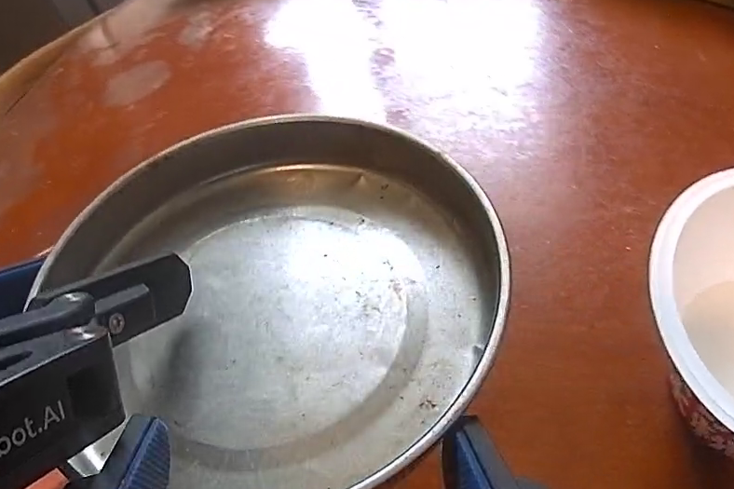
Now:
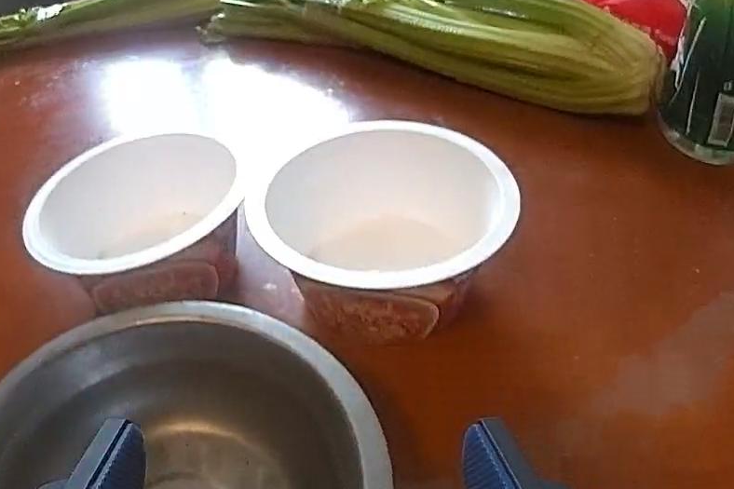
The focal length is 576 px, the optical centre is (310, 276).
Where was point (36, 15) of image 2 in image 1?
out of view
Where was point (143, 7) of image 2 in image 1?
out of view
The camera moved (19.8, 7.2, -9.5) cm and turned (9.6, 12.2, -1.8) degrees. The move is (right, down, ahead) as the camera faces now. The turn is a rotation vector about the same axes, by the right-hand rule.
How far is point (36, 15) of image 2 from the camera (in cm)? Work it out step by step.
Match in image 1: out of view, so can't triangulate
Estimated depth ≈ 58.7 cm
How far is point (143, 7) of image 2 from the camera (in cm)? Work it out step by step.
Match in image 1: out of view, so can't triangulate
Estimated depth ≈ 55.8 cm
